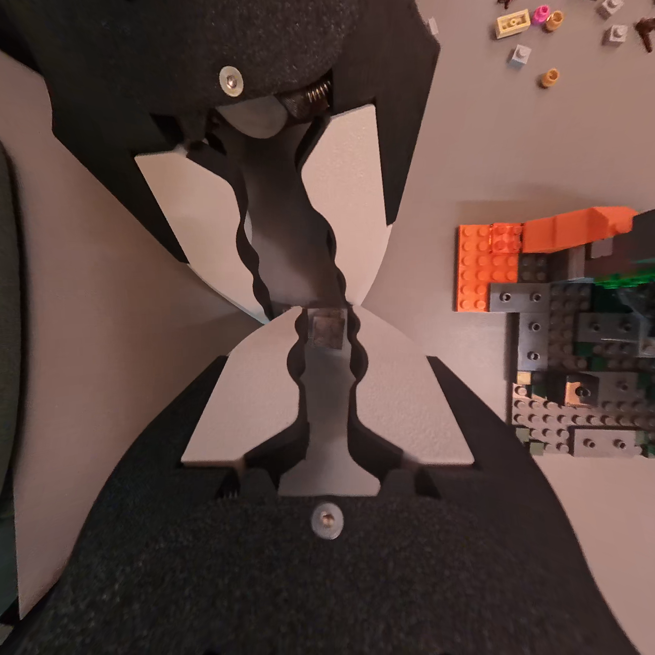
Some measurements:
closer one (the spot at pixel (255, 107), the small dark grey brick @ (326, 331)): The spot at pixel (255, 107)
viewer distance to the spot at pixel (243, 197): 10.1 cm
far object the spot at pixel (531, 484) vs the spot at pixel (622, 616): The spot at pixel (622, 616)
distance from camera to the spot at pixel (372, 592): 4.1 cm
